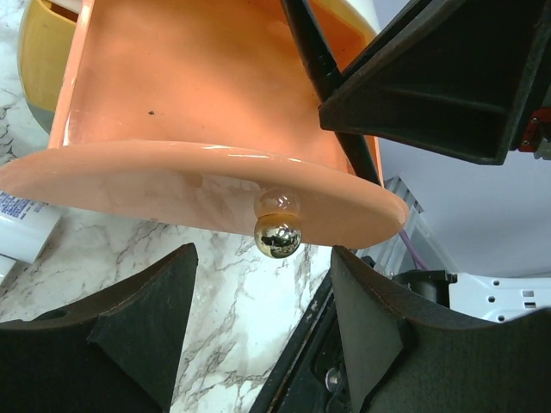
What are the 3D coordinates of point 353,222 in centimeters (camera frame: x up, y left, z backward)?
(-0.6, -3.8, -17.0)

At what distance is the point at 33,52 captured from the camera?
0.572 feet

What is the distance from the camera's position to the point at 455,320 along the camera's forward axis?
0.220ft

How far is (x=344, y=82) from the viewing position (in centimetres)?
15.9

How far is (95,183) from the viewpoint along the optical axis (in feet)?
0.38

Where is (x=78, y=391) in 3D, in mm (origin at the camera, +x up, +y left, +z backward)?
(-35, 39, -64)

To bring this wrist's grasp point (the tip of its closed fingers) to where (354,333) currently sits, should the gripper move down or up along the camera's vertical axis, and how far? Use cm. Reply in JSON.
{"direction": "down", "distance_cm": 1.9}

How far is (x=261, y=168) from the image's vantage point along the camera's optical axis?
0.11 metres

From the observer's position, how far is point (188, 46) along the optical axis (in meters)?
0.19

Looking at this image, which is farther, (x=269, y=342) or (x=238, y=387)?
(x=269, y=342)

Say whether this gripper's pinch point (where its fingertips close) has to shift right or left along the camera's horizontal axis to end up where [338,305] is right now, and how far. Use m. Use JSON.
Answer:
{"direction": "right", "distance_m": 0.030}

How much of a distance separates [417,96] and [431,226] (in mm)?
605

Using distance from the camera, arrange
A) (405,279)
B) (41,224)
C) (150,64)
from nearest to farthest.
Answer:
(150,64)
(41,224)
(405,279)

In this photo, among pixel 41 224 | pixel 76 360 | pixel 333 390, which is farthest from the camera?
pixel 333 390

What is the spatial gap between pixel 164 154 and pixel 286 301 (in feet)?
1.08

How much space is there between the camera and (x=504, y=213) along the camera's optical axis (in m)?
0.58

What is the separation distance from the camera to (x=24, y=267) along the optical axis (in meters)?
0.26

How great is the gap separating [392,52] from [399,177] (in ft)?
1.82

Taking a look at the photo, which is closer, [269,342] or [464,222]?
[269,342]

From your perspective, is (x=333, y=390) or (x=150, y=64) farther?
(x=333, y=390)

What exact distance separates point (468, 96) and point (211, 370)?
0.31m

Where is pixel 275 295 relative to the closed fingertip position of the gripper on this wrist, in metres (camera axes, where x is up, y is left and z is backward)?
(-0.082, -0.004, -0.250)

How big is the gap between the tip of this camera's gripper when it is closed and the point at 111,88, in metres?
0.10

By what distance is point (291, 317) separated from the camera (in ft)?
1.32

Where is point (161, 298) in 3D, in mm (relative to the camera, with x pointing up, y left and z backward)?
(-28, 36, -105)

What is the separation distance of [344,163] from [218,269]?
188 mm

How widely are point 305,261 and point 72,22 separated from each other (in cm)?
35.1
